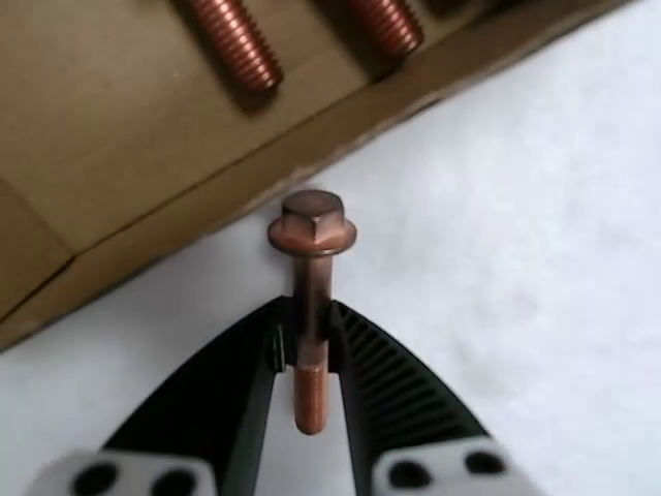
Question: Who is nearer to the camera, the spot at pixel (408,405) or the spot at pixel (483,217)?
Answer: the spot at pixel (408,405)

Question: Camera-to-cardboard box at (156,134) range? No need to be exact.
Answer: 11 cm

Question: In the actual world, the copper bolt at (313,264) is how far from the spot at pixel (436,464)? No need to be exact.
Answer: 5 cm

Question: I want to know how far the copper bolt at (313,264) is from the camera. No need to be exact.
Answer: 11 cm

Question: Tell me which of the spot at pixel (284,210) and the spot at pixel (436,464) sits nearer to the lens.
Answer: the spot at pixel (436,464)

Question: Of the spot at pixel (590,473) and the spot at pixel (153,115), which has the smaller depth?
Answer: the spot at pixel (153,115)

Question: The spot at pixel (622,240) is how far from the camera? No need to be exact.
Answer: 12 cm

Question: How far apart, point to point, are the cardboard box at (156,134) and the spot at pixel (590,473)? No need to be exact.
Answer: 17 cm

